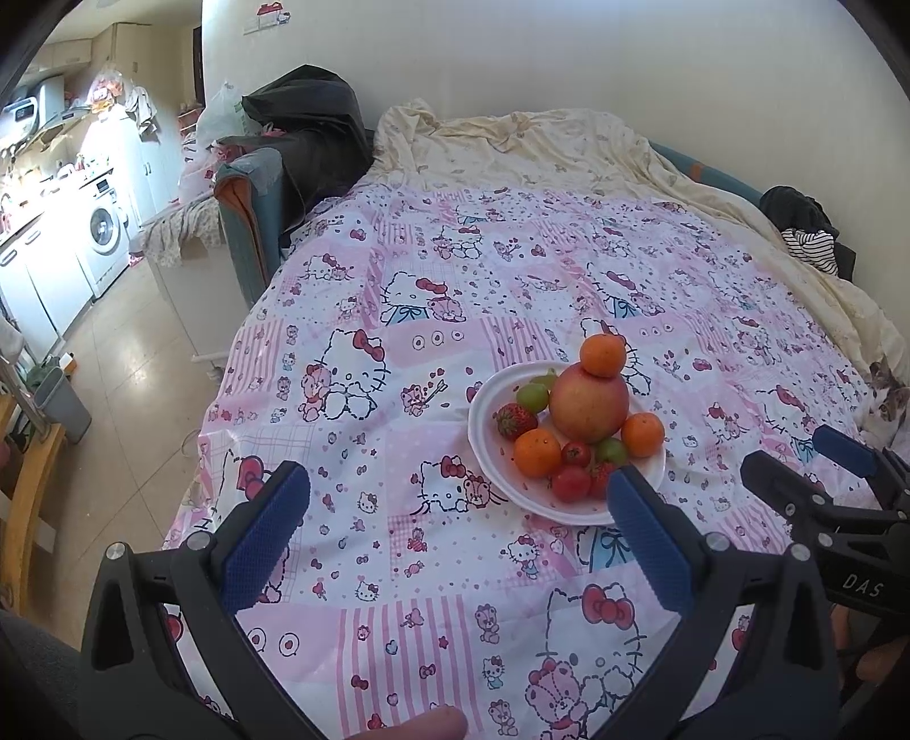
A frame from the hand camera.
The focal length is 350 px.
> Distance from the strawberry at pixel (x=513, y=420) to the lime at pixel (x=532, y=397)?
a. 8.7 cm
b. 4.4 cm
b. 4.4 cm
> Please estimate how far the small orange at pixel (x=538, y=456) lies from the plate at pixel (x=589, y=507).
a. 6.6 cm
b. 2.7 cm
c. 10.1 cm
d. 4.2 cm
a. 6.6 cm
> Order the lime at pixel (x=532, y=397) and the bedspread at pixel (x=415, y=592) by distance to the camera: which is closest?
a. the lime
b. the bedspread
b. the bedspread
> The small orange at pixel (x=538, y=456) width?
a. 5.7 cm
b. 8.1 cm
c. 4.1 cm
d. 11.3 cm
c. 4.1 cm
